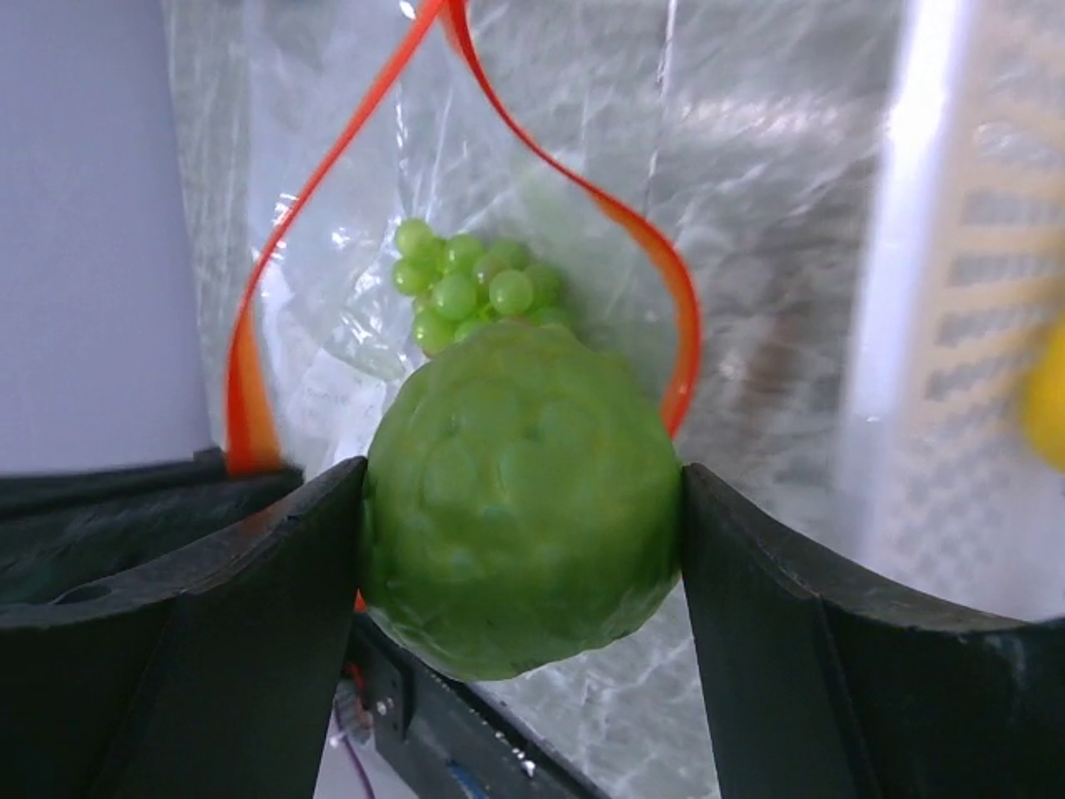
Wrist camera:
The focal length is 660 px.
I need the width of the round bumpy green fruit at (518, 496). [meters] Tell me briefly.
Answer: Close to 0.061 m.
